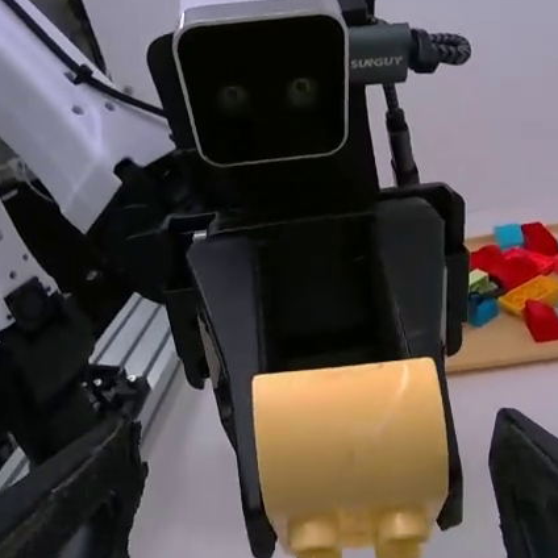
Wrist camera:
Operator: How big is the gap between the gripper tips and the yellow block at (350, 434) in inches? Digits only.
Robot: 0.3
